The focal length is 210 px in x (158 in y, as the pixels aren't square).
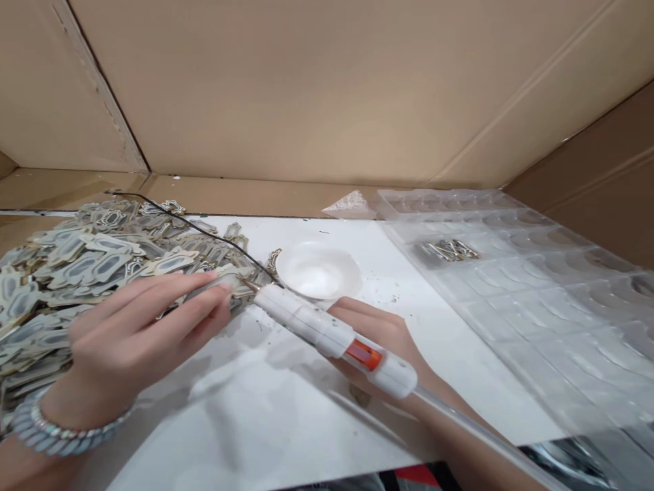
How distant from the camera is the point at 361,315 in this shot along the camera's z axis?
0.181 m

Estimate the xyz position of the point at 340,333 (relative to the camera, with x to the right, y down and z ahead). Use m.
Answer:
(0.007, 0.069, 0.133)

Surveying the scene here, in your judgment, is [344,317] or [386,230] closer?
[344,317]

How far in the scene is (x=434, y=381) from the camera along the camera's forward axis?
182 millimetres

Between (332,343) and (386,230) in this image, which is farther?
(386,230)

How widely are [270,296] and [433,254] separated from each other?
33.3 cm

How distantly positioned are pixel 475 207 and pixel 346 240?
37.4 cm

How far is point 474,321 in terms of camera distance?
1.154ft

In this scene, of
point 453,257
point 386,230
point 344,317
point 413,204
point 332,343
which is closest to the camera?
point 332,343

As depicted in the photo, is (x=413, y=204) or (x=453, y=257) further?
(x=413, y=204)

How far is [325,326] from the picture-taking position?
134 millimetres

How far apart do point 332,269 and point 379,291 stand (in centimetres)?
8.3

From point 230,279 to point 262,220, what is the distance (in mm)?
257

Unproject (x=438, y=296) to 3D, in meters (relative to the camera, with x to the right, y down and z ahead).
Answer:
(0.165, 0.104, 0.372)

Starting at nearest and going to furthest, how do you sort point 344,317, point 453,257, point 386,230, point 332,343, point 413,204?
point 332,343 < point 344,317 < point 453,257 < point 386,230 < point 413,204

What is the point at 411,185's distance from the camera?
629mm

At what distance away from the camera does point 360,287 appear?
34.3 cm

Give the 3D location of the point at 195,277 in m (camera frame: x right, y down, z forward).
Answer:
(-0.092, 0.030, 0.136)

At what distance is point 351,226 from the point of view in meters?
0.445

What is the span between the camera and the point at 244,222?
38.2 centimetres

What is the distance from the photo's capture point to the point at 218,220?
1.185 feet

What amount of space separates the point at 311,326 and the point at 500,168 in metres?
0.742

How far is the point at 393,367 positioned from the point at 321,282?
184mm
